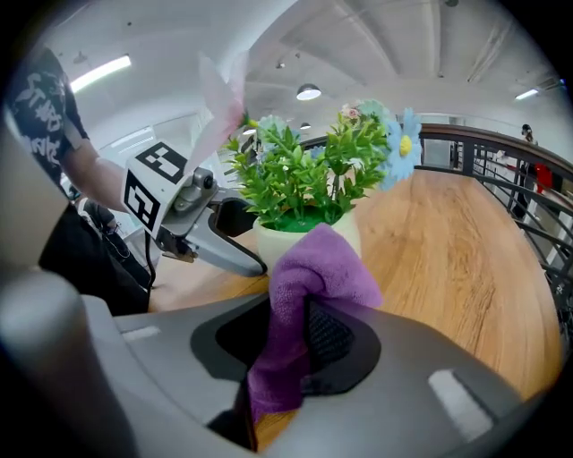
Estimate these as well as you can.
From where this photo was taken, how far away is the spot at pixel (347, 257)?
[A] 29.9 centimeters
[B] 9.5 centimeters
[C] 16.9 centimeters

B

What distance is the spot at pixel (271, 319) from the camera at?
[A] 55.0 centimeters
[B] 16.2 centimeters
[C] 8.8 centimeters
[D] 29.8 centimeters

C

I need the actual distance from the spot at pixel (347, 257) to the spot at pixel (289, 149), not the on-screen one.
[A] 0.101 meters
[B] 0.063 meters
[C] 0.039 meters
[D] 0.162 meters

A

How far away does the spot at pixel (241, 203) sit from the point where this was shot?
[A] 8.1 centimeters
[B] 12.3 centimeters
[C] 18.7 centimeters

C

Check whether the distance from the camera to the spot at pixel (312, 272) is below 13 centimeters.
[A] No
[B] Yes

B

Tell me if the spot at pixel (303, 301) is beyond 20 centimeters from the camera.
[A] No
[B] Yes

A

